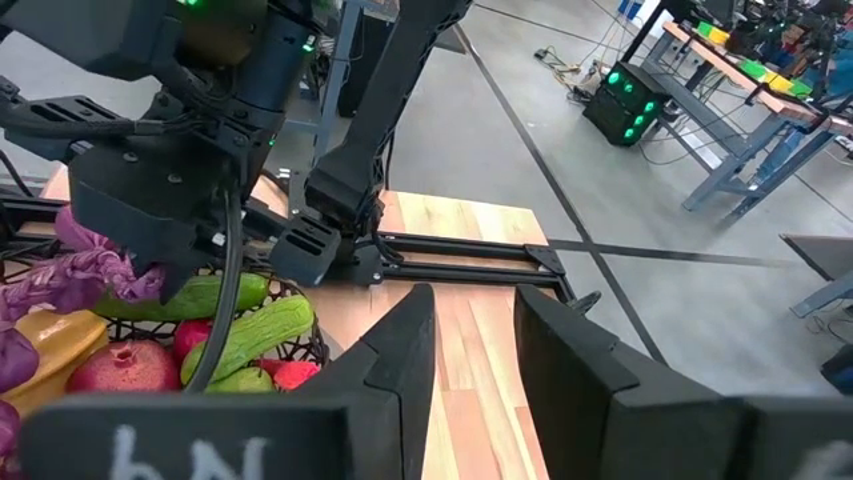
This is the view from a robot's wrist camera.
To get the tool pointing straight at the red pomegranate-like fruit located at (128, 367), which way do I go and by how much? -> 24.6 centimeters to the left and 15.5 centimeters down in the tool frame.
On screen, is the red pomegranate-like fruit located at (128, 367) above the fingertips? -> No.
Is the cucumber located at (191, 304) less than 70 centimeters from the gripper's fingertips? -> Yes
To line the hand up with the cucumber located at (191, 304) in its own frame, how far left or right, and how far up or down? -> To center the cucumber located at (191, 304) on the tool axis, the gripper moves 22.8 centimeters to the left and 13.7 centimeters down.
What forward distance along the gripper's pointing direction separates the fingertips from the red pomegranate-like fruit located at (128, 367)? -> Approximately 17.9 centimeters.
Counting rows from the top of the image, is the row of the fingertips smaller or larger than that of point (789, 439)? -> The row number is smaller for the fingertips.
